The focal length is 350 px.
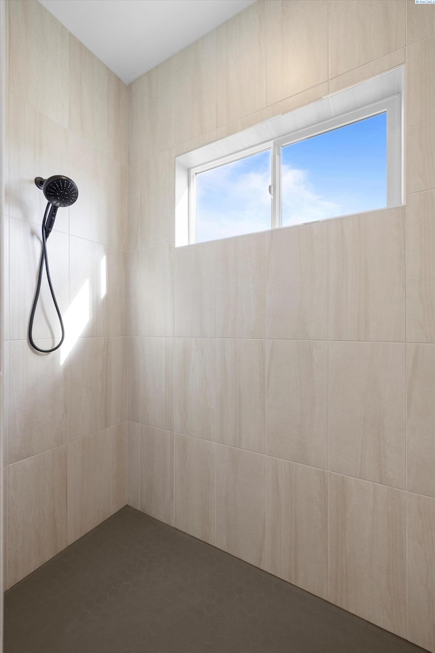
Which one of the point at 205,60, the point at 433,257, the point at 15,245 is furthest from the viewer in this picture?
the point at 205,60

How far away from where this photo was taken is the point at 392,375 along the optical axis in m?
1.24

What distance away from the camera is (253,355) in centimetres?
155

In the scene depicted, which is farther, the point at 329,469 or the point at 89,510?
the point at 89,510

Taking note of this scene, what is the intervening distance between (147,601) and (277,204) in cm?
177

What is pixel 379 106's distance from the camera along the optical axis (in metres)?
1.40

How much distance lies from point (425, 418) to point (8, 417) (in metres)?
1.57

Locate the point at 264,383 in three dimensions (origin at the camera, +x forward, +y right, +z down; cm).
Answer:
(152, 20, 25)

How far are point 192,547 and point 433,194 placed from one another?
1.79m

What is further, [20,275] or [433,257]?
[20,275]

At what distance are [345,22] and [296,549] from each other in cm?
209

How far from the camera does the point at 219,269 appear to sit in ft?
5.45

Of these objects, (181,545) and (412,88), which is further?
(181,545)

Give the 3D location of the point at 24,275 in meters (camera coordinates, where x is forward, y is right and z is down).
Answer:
(1.49, -0.83, -0.22)

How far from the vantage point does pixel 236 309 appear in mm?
1604

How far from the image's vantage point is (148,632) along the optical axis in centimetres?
123

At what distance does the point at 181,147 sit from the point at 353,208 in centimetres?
93

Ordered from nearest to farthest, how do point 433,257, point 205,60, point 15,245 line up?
point 433,257 → point 15,245 → point 205,60

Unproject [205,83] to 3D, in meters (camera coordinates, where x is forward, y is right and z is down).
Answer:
(1.72, -0.06, -1.20)

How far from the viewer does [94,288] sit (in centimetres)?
184

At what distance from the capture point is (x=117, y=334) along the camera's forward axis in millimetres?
1974

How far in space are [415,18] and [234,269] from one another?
107 centimetres

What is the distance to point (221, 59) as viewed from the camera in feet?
5.48
